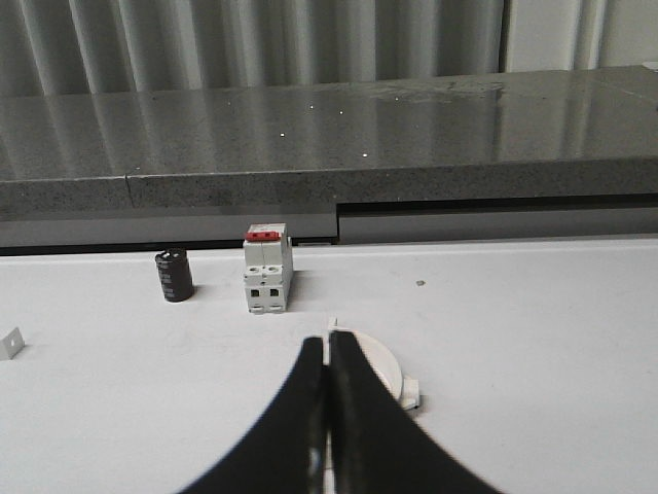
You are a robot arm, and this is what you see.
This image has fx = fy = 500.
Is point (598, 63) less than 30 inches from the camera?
No.
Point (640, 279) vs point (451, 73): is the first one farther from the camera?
No.
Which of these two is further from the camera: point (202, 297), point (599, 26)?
Farther: point (599, 26)
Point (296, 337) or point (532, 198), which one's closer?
The closer one is point (296, 337).
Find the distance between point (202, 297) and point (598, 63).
I get 39 inches.
